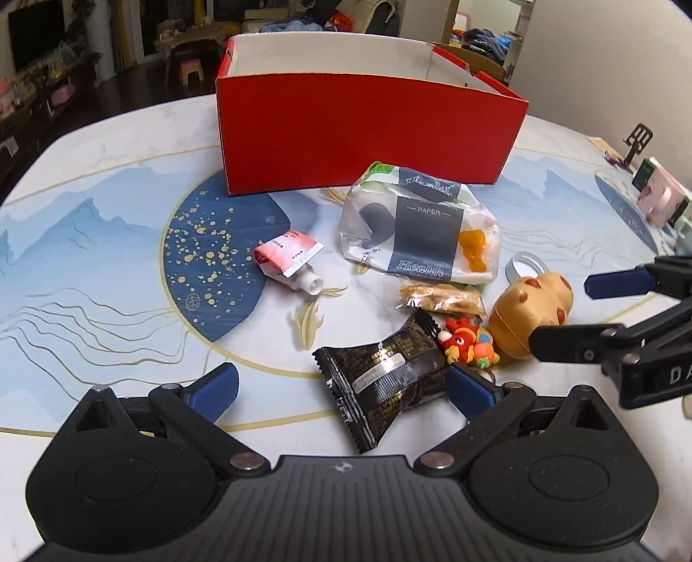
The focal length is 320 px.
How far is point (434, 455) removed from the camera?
2.42 inches

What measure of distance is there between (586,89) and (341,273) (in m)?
1.03

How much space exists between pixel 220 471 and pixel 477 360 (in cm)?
15.5

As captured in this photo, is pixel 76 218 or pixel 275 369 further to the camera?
pixel 76 218

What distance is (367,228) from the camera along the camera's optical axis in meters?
0.23

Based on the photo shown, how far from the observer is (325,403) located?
0.556 feet

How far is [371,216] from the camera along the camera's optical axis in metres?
0.22

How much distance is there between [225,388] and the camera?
12.4 centimetres

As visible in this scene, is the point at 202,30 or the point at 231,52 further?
the point at 202,30

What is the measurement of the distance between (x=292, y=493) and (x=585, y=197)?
1.675 ft

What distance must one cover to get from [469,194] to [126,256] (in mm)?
260

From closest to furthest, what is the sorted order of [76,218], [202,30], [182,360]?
[182,360] → [76,218] → [202,30]

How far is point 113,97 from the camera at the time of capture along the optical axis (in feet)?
7.36

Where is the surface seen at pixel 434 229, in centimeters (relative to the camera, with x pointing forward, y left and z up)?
(21.4, -6.4, 4.0)

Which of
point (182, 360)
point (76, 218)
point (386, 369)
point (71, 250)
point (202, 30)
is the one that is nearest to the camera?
point (386, 369)

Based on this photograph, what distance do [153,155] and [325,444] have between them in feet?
1.12

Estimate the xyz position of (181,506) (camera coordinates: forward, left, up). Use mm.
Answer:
(42, 28, -39)

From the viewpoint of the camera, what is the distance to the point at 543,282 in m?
0.18

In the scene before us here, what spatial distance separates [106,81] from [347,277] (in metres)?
4.71

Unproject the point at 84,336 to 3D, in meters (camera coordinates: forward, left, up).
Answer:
(0.169, 0.178, -0.034)

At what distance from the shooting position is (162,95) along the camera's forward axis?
2.17 metres

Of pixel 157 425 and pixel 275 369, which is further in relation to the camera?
pixel 275 369

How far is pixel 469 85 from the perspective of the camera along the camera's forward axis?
1.013 feet
